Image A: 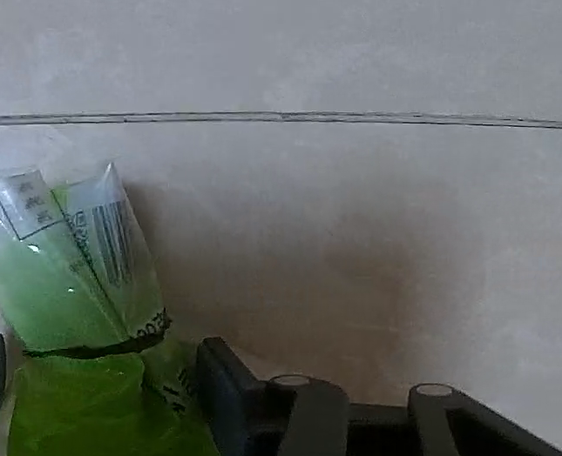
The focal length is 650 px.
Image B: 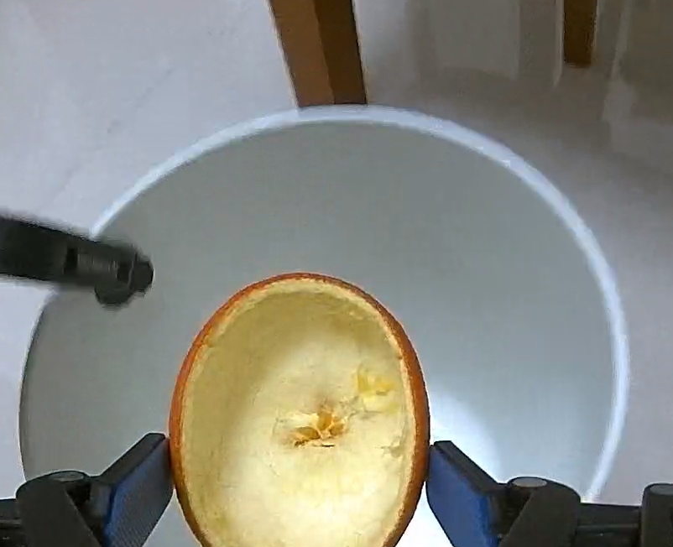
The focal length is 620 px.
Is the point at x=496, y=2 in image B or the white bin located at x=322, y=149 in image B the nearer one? the white bin located at x=322, y=149 in image B
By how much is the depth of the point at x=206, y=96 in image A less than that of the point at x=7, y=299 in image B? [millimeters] 423 mm
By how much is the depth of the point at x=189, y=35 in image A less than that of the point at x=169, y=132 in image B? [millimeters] 472 mm
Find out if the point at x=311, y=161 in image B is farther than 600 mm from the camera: no
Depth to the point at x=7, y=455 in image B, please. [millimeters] ~496 mm
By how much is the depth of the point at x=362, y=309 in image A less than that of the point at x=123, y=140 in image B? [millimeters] 471 mm
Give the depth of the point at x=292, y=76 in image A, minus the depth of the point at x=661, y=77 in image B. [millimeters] -361 mm
